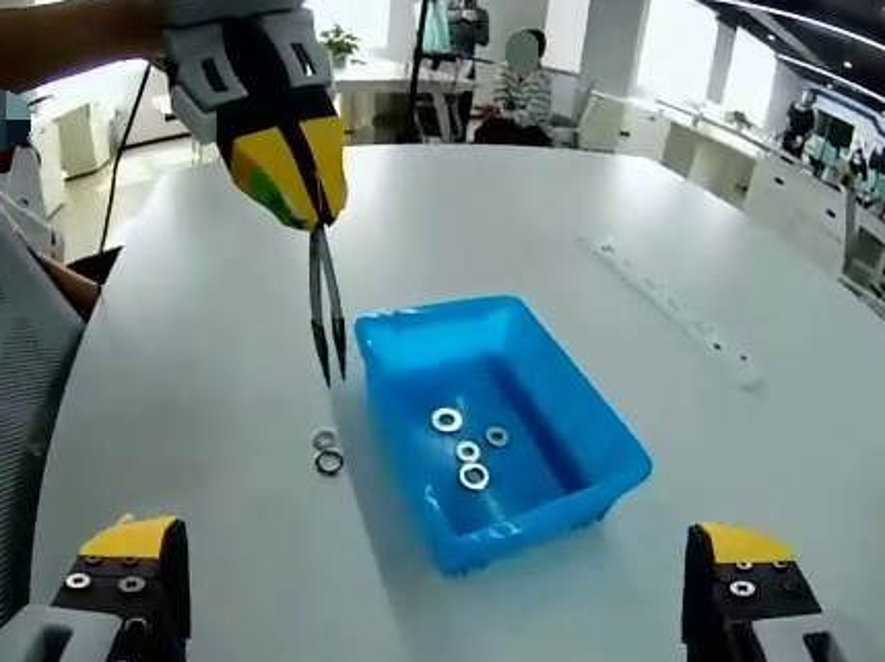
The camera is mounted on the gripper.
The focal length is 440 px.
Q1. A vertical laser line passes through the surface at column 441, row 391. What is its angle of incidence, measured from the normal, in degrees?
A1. around 0°

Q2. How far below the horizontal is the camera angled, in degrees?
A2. around 38°

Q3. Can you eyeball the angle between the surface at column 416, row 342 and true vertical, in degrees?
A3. around 7°

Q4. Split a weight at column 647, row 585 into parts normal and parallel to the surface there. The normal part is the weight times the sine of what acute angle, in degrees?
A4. around 90°

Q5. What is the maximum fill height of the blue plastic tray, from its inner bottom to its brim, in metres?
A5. around 0.051 m

